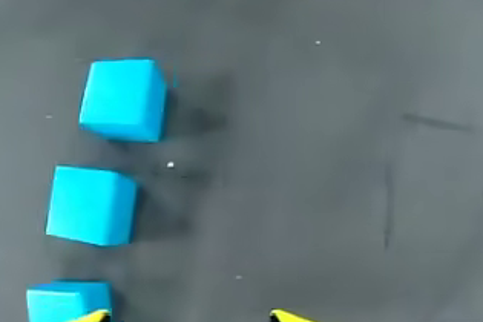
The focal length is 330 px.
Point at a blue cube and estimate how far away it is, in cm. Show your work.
Location: (91, 206)
Endpoints: (86, 243), (97, 169)
Size in the image = √((97 − 86)² + (243 − 169)²) = 75 px
Physical size ≈ 3.0 cm
Depth = focal length × physical size ÷ size in the image = 330 × 3.0 ÷ 75 = 13.2 cm
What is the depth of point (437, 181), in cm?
13.7
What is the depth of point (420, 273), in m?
0.13
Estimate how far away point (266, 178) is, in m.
0.15
